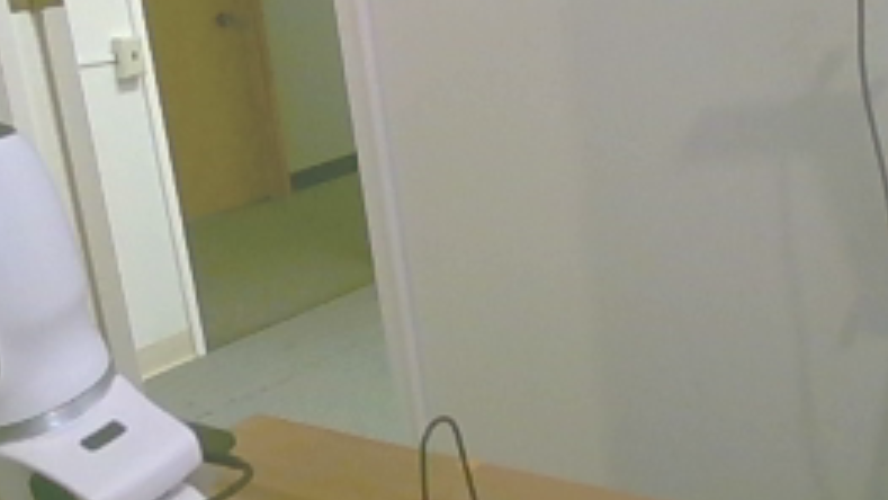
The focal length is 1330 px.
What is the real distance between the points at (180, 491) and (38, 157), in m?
0.17
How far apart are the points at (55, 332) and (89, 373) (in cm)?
2.8
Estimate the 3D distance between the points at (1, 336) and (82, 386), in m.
0.05
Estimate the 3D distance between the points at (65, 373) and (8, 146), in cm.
10.6
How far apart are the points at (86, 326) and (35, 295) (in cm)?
3.9
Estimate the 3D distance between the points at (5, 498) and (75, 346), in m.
0.08
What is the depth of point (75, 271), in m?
0.61
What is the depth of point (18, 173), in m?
0.58
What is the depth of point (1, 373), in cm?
57.1
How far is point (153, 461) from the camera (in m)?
0.60
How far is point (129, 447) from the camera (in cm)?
60.2
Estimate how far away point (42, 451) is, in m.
0.60
